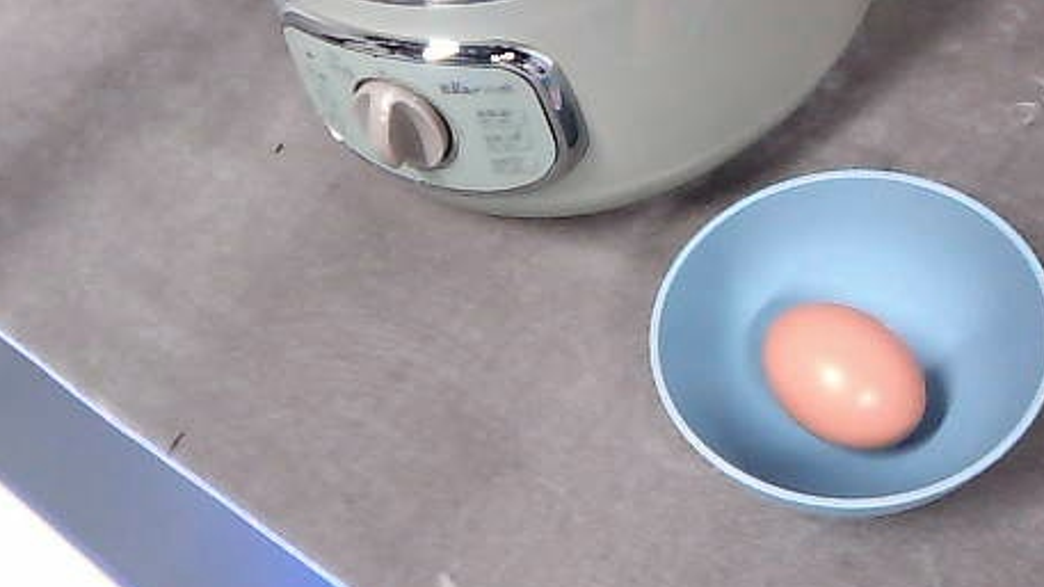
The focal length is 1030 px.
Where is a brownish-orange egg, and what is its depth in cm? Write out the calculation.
Pixel: (844, 373)
Opposite edges: (772, 322), (915, 428)
Size in the image = √((915 − 772)² + (428 − 322)²) = 178 px
Real size ≈ 5.8 cm
Distance = focal length × real size / size in the image = 1030 × 5.8 / 178 = 33.6 cm
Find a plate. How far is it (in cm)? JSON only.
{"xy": [981, 266], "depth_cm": 33.6}
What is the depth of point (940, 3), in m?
0.43
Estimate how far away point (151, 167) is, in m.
0.52
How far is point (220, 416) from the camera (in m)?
0.45
